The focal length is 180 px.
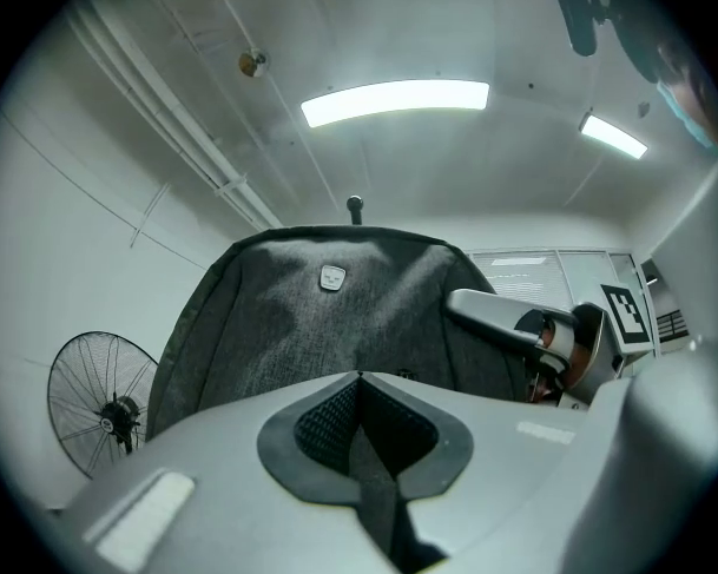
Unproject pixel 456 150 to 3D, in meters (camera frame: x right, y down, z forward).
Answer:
(1.106, -1.551, 1.580)

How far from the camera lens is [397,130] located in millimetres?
1506

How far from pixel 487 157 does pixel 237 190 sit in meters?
2.620

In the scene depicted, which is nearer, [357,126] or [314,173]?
[357,126]

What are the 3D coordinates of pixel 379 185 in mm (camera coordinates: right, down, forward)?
(256, -1294, 2089)

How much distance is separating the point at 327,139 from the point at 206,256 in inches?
68.72

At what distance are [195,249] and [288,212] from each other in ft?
4.050

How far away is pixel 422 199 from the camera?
1864 mm

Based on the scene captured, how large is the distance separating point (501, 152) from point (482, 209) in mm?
755

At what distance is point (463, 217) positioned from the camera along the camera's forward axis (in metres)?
1.681

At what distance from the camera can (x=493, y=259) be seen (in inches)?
57.38

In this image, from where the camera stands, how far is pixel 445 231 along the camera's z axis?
166.5 centimetres

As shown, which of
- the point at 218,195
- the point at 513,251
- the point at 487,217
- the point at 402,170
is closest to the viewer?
the point at 218,195

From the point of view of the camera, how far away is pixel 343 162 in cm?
187.0

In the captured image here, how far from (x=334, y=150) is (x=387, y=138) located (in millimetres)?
606

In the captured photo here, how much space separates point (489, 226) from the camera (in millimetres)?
1578

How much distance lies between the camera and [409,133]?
5.007 ft

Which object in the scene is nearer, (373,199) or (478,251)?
(478,251)

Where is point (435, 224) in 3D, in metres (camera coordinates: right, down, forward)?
(0.794, -0.651, 1.715)

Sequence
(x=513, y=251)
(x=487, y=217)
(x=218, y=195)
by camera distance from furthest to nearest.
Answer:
(x=487, y=217)
(x=513, y=251)
(x=218, y=195)

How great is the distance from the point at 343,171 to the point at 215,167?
4.709ft

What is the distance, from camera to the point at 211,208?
1.417 m

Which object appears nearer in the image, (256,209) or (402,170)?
(256,209)
